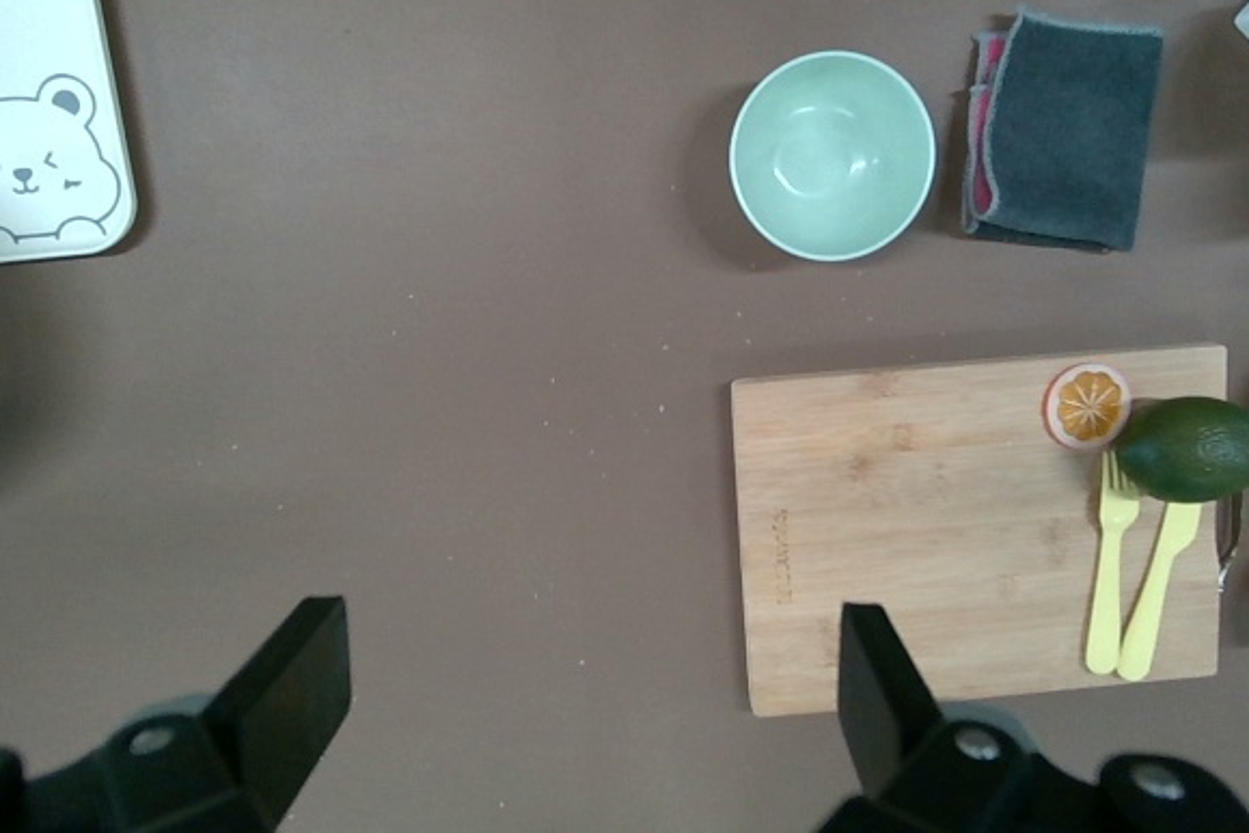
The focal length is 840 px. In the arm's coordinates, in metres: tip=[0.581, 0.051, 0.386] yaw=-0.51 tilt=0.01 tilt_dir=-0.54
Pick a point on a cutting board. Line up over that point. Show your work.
Cutting board: pixel (913, 488)
Going straight down, the gripper lands at: (627, 341)
Gap right in the image ≈ 0.188 m
Gap up in the image ≈ -0.100 m
Image right, in the arm's axes = (cos(yaw), sin(yaw)) = (cos(-0.51), sin(-0.51)) = (0.873, -0.488)
Image up, in the arm's axes = (-sin(yaw), cos(yaw)) = (0.488, 0.873)
Move = gap right × image right + gap up × image up = 0.188 × (0.873, -0.488) + (-0.100) × (0.488, 0.873) = (0.115, -0.179) m
Goal = tip + move = (0.581, 0.051) + (0.115, -0.179) = (0.696, -0.128) m
Length of the move = √(0.115² + (-0.179)²) = 0.213 m
Lined up to begin with (within 0.02 m)? 0.213 ≥ 0.02, so no
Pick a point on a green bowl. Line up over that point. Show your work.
Green bowl: pixel (831, 154)
Going straight down, the gripper lands at: (627, 341)
Gap right in the image ≈ 0.129 m
Gap up in the image ≈ 0.118 m
Image right, in the arm's axes = (cos(yaw), sin(yaw)) = (cos(-0.51), sin(-0.51)) = (0.873, -0.488)
Image up, in the arm's axes = (-sin(yaw), cos(yaw)) = (0.488, 0.873)
Move = gap right × image right + gap up × image up = 0.129 × (0.873, -0.488) + 0.118 × (0.488, 0.873) = (0.170, 0.040) m
Goal = tip + move = (0.581, 0.051) + (0.170, 0.040) = (0.751, 0.091) m
Length of the move = √(0.170² + 0.040²) = 0.175 m
Lined up to begin with (within 0.02 m)? 0.175 ≥ 0.02, so no
